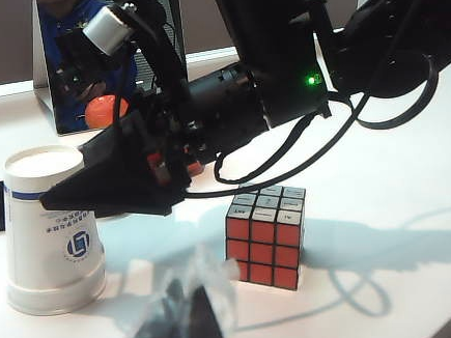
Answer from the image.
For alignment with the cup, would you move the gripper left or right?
Left
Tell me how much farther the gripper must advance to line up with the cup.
About 6.9 in
